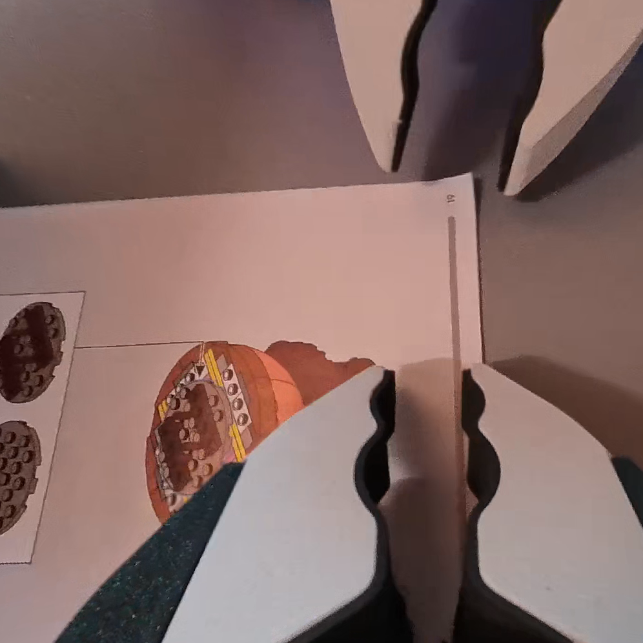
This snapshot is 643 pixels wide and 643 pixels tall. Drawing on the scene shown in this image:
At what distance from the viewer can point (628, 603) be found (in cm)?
5.7

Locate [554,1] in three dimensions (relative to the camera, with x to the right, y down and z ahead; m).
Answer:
(0.055, -0.073, 0.127)

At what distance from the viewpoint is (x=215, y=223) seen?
19.4 cm

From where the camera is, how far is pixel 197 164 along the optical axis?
0.683ft

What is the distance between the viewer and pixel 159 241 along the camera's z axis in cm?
19.7

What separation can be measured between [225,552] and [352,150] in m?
0.151

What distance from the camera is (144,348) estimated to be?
179 millimetres

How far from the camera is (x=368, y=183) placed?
187mm

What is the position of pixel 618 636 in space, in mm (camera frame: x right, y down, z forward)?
(36, 39, 53)

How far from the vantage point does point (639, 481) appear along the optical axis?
7.6 cm

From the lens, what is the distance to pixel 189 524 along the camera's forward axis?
0.084m

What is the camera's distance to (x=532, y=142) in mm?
141

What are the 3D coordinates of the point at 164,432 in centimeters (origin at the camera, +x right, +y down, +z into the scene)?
(-4.5, 3.5, 16.4)
